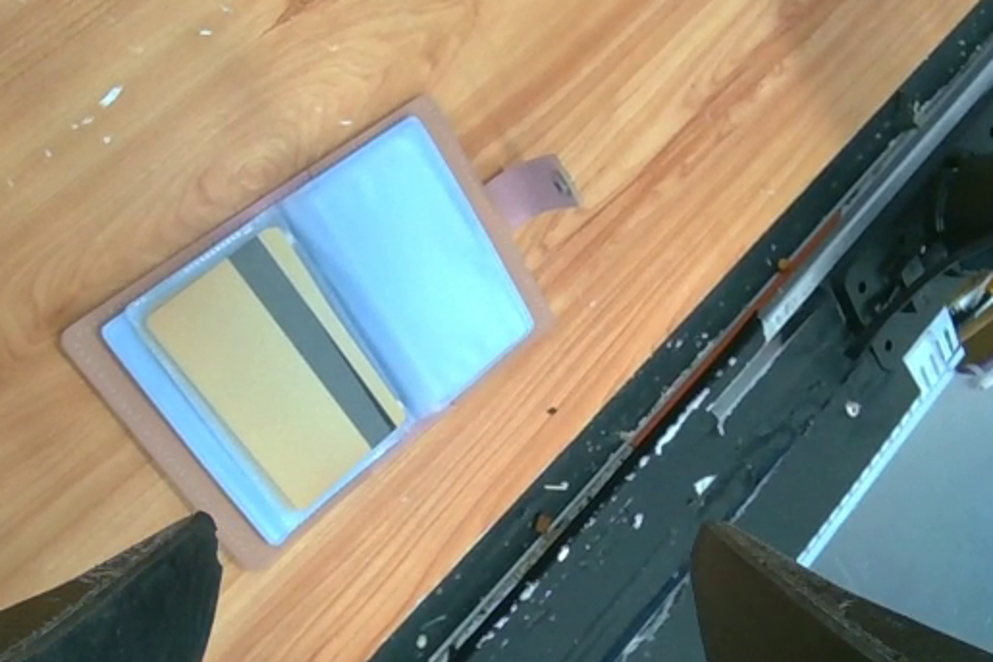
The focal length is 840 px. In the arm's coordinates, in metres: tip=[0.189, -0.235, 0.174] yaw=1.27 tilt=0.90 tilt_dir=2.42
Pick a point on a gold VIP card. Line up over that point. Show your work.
Gold VIP card: pixel (251, 334)
Going straight down, the gripper lands at: (247, 448)
Error right in the image ~ 0.001 m
Error up in the image ~ 0.039 m
Image right, in the arm's axes = (cos(yaw), sin(yaw)) = (cos(1.27), sin(1.27)) = (0.296, 0.955)
Image up, in the arm's axes = (-sin(yaw), cos(yaw)) = (-0.955, 0.296)
Move = error right * image right + error up * image up = 0.001 * (0.296, 0.955) + 0.039 * (-0.955, 0.296) = (-0.037, 0.012) m
Goal = tip + move = (0.189, -0.235) + (-0.037, 0.012) = (0.152, -0.223) m
Distance to move = sqrt((-0.037)**2 + 0.012**2) = 0.039 m
Lined up to begin with (within 0.02 m)? 0.039 >= 0.02, so no
